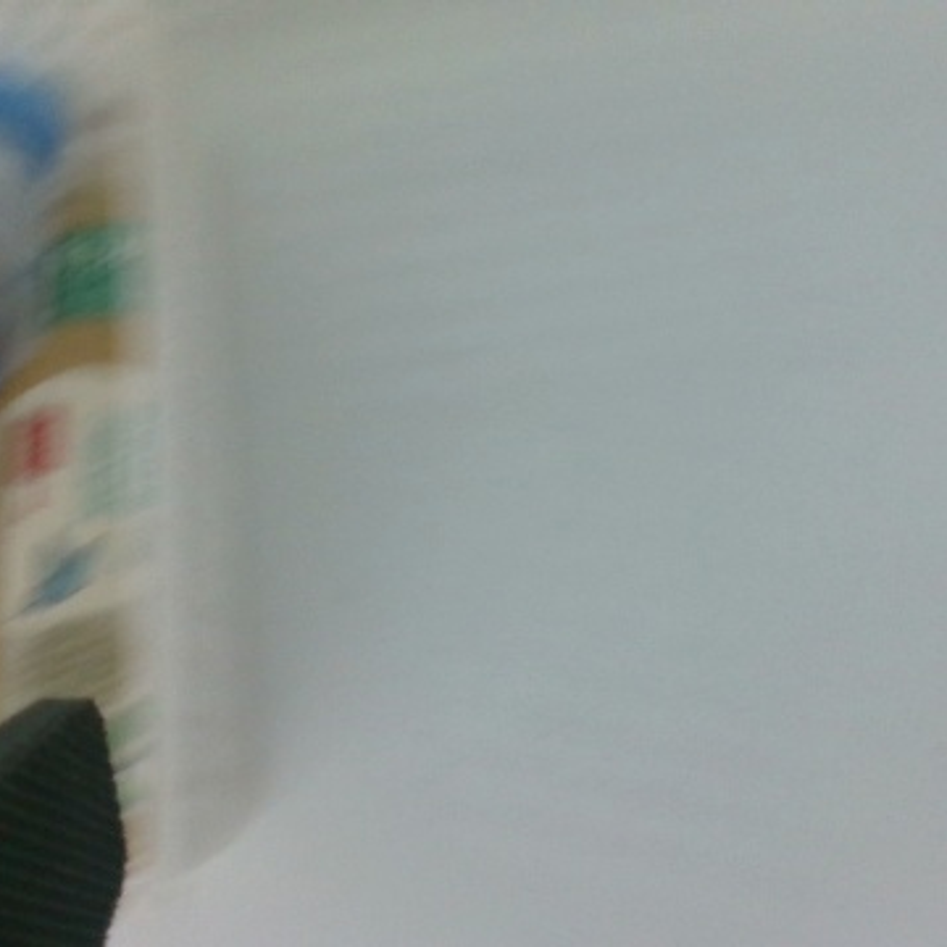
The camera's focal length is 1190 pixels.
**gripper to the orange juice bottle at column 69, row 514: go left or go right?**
Left.

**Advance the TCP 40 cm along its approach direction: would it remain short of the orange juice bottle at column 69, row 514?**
Nope.

